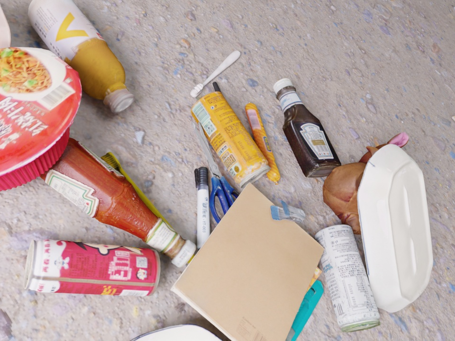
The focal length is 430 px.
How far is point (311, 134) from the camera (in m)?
0.76
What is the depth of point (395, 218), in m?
0.64
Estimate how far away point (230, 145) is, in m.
0.63
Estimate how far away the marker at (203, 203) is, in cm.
59.9
